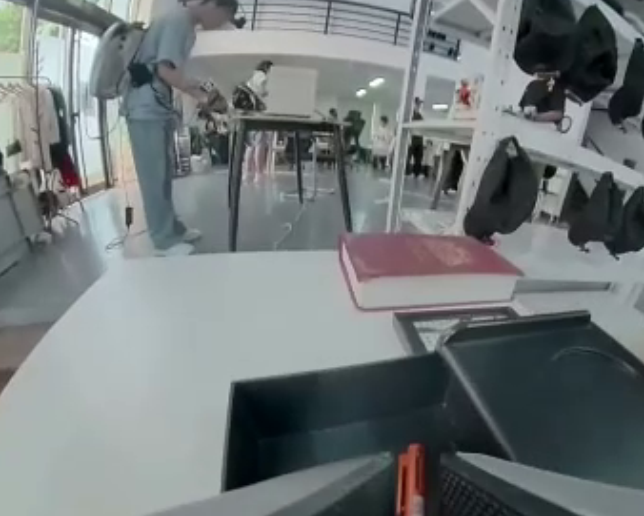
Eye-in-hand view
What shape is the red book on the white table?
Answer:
The red book is a thick rectangular block.
How far is the spot at <241, 128> away from the spot @ <601, 406> in millimetres? Use a full sentence.
Answer:
The distance of the spot at <241, 128> from the spot @ <601, 406> is about 1678 millimeters.
How far away from the viewer does the spot @ <601, 406> sit in millimetres? Use a full sentence.
Answer:
The spot @ <601, 406> appears at a camera distance of 89 millimeters.
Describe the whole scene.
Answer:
A white table in a bright, open indoor space holds a thick red book and an open dark box, with the gripper's jaws at the bottom around an orange object. Behind it, a person wearing a backpack stands at a dark-legged table, and other people are visible farther away. Clothes hang on a rack to the left, and black bags or caps hang from white shelving on the right.
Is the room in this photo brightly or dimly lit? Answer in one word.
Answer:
Brightly
